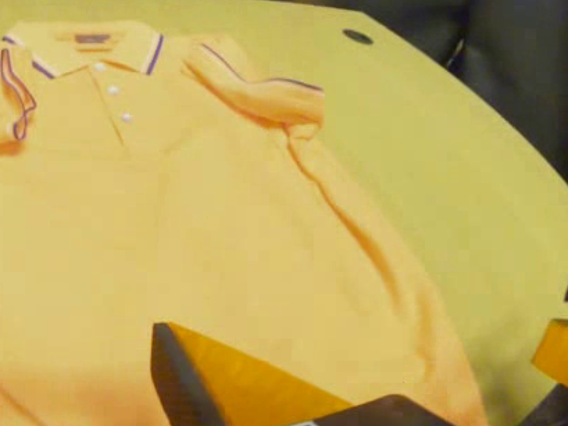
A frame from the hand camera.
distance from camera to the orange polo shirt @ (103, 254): 252 mm.
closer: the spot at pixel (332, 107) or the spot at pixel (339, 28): The spot at pixel (332, 107).
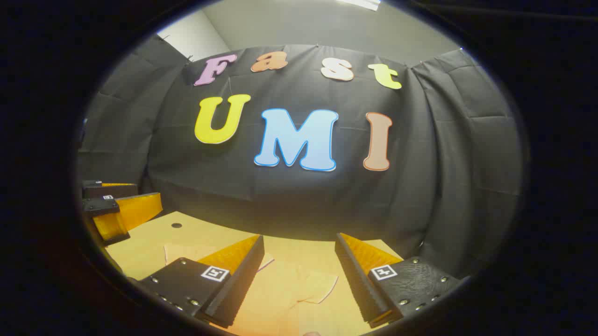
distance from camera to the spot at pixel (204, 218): 597 mm.
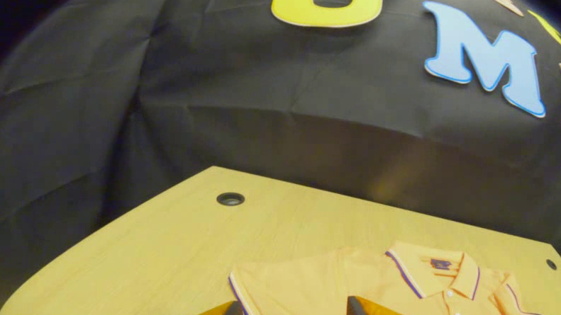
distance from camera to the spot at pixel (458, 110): 397 mm.
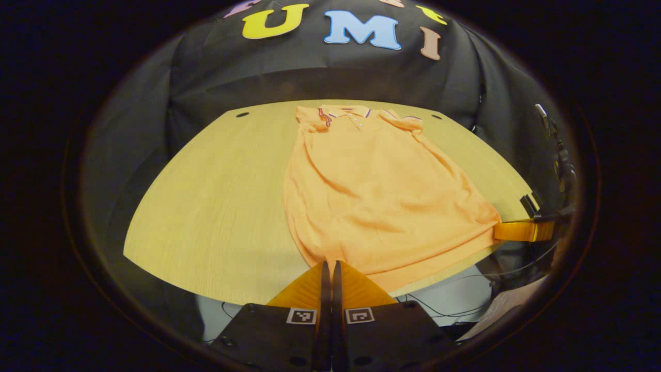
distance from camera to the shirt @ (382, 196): 232 mm.
